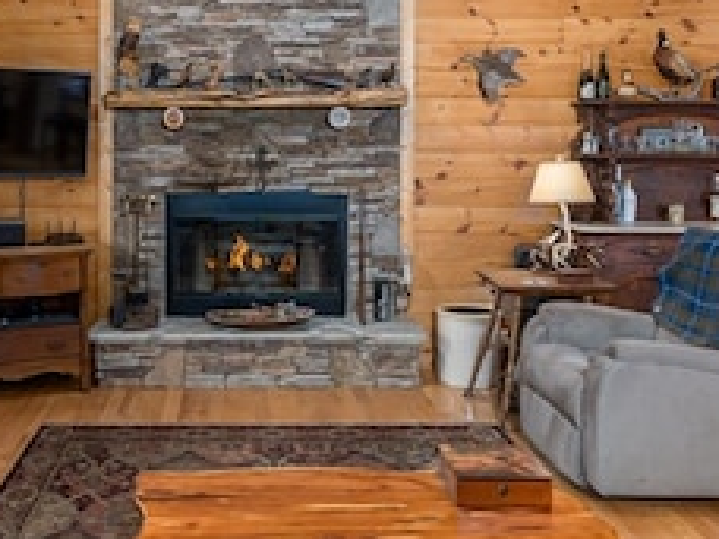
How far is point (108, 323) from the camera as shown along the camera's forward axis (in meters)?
5.77

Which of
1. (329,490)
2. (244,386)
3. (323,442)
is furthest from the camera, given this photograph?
(244,386)

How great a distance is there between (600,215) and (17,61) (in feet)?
12.2

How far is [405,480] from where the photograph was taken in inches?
115

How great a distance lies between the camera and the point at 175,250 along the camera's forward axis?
5.90m

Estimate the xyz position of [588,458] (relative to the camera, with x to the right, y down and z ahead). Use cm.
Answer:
(86, 71, 403)

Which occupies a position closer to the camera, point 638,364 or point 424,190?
point 638,364

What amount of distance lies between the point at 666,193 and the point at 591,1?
1.30 metres

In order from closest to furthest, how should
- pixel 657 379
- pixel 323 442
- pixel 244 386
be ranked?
pixel 657 379, pixel 323 442, pixel 244 386

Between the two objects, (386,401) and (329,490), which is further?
(386,401)

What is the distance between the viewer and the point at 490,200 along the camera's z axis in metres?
6.25

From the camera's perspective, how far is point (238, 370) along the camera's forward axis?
565cm

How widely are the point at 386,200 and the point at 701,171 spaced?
199cm

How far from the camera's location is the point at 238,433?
478 centimetres

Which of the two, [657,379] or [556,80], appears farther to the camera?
[556,80]

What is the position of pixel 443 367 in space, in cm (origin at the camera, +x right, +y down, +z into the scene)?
(46, 54, 592)

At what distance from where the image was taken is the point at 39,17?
5727 millimetres

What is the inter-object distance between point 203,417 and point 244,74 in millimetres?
2118

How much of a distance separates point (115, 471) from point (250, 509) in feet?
5.66

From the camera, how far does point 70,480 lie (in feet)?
13.3

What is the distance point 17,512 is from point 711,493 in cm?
264

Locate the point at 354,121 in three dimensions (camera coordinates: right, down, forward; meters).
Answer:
(-0.04, -0.92, 6.00)

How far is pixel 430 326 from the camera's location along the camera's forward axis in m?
6.25
